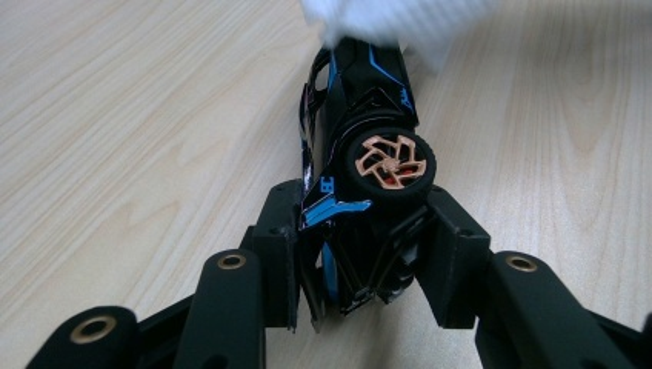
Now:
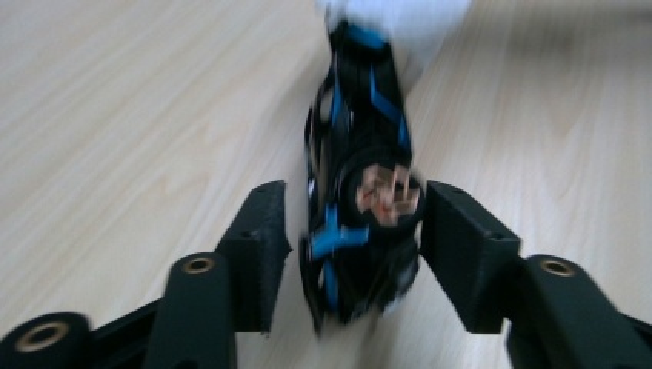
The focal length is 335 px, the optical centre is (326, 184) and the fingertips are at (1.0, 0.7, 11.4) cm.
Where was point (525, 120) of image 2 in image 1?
[540, 137]
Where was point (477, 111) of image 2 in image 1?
[485, 126]
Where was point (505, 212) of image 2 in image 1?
[521, 245]
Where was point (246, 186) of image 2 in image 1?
[222, 212]
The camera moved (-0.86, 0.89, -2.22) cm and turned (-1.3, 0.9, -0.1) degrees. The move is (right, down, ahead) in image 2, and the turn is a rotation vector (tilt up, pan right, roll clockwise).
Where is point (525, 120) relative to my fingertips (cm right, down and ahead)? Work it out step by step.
Match in image 1: (540, 137)
Lens distortion: small
Without the rotation = (540, 137) rotated by (1.3, -0.9, 0.1) degrees = (533, 130)
Parallax in y = 130 - 120 = 10 px
Pixels from centre = 130 - 184 = -54 px
Depth = (focal length · move down - pixels from centre · move ahead) / parallax = (335 · 0.89 - (-54) · (-2.22)) / 10 = (298.15 - 119.88) / 10 = 178.27 / 10 = 17.8 cm
Right of the camera = (x - centre x) · depth / focal length = (525 - 326) · 17.8 / 335 = 10.6 cm
Down from the camera = (y - centre y) · depth / focal length = (120 - 184) · 17.8 / 335 = -3.4 cm
From the fingertips = (right, down, depth) - fingertips = (10.6, -3.4, 17.8) - (1.0, 0.7, 11.4) = (9.6, -4.1, 6.4) cm
Would the fingertips close on that exact spot? no
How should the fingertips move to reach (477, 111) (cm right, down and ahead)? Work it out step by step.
Match in image 1: (485, 126)
Lens distortion: small
Without the rotation = (485, 126) rotated by (1.3, -0.9, 0.1) degrees = (479, 119)
Parallax in y = 119 - 111 = 8 px, too small to triangulate
Estimated depth ≈ 19.2 cm
Right of the camera = (x - centre x) · depth / focal length = (477 - 326) · 19.2 / 335 = 8.7 cm
Down from the camera = (y - centre y) · depth / focal length = (111 - 184) · 19.2 / 335 = -4.2 cm
From the fingertips = (right, down, depth) - fingertips = (8.7, -4.2, 19.2) - (1.0, 0.7, 11.4) = (7.7, -4.9, 7.8) cm
Would the fingertips close on that exact spot? no
